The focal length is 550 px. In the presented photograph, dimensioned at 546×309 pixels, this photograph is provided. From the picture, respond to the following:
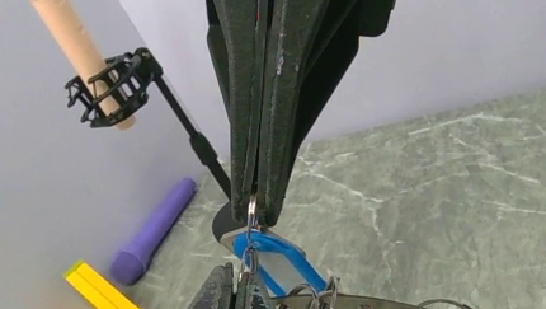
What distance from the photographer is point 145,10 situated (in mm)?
915

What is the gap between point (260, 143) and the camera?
0.14 meters

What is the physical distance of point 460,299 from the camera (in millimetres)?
498

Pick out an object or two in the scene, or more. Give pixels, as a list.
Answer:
- blue key (279,266)

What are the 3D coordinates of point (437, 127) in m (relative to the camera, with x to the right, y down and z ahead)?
(0.224, -0.035, 0.758)

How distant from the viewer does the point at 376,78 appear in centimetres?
83.7

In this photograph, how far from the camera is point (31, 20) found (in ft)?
2.54

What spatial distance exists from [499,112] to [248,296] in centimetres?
67.2

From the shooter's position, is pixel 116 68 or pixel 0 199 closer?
pixel 116 68

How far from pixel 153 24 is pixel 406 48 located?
0.41 metres

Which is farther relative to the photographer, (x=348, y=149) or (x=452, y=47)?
(x=348, y=149)

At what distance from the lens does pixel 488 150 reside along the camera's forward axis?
2.177 ft

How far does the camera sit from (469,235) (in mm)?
560

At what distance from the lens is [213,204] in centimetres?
88.6

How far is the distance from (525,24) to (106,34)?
605mm

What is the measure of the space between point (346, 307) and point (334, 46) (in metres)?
0.08

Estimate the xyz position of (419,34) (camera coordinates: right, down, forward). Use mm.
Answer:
(201, -161, 777)

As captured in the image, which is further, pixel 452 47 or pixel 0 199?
pixel 452 47
